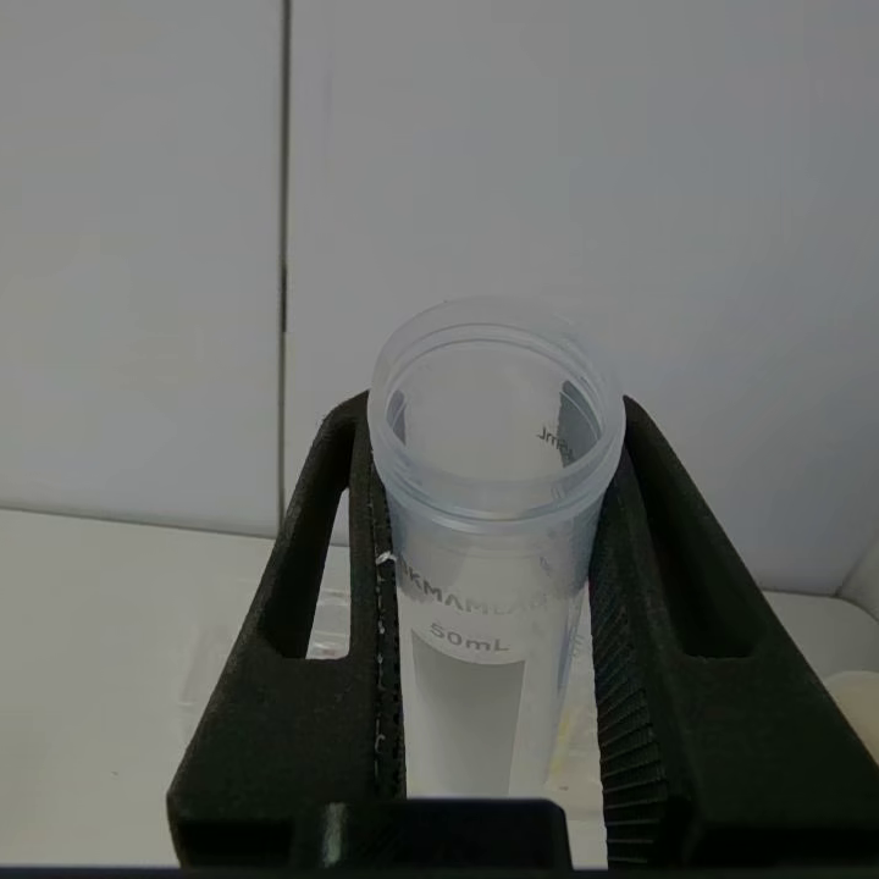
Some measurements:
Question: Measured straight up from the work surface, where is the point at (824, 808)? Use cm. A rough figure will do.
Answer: Its height is 32 centimetres.

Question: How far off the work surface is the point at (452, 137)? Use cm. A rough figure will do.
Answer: It's 28 centimetres up.

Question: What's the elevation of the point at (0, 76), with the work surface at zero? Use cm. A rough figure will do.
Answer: It's 28 centimetres up.

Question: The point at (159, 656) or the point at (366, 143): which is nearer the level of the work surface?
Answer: The point at (159, 656) is lower.

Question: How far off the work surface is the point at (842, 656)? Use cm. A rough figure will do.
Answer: It's 0 centimetres up.

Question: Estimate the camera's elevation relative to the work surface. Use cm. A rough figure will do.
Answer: It's 40 centimetres up.

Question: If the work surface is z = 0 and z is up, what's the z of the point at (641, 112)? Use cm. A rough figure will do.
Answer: Its height is 30 centimetres.

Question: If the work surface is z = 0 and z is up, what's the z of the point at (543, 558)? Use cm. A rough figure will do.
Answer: It's 30 centimetres up.

